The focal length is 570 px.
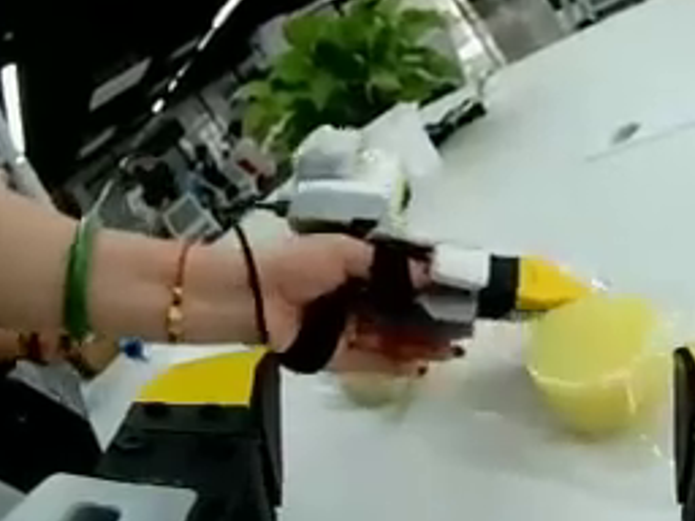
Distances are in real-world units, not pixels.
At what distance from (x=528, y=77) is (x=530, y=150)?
0.45m

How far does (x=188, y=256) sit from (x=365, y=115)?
62.1 centimetres

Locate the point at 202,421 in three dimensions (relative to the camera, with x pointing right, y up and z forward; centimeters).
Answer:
(-2.6, -2.9, 9.6)

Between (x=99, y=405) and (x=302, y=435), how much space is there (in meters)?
0.78

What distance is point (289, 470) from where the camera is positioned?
1.529 ft

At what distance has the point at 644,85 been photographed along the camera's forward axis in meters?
0.61

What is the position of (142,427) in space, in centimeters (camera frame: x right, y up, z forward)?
(-3.6, -3.1, 9.4)

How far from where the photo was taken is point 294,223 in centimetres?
34.8

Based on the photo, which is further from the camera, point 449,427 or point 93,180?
point 93,180

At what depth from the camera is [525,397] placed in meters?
0.35

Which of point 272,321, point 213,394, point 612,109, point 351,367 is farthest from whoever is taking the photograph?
point 612,109

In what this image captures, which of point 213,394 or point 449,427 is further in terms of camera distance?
point 449,427

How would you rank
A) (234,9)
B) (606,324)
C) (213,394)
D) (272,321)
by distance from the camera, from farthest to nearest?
(234,9) → (272,321) → (606,324) → (213,394)

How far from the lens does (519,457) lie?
0.31 meters

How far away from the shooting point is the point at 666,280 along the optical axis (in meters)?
0.33

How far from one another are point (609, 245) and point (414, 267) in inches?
7.41

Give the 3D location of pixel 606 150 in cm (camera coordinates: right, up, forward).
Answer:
(27.4, 11.0, 55.5)

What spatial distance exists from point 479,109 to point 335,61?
1.105 ft

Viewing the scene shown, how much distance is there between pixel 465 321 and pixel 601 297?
0.08 metres

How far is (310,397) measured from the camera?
0.56m

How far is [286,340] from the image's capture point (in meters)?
0.33

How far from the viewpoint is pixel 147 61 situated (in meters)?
5.29

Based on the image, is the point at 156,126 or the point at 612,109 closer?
the point at 612,109
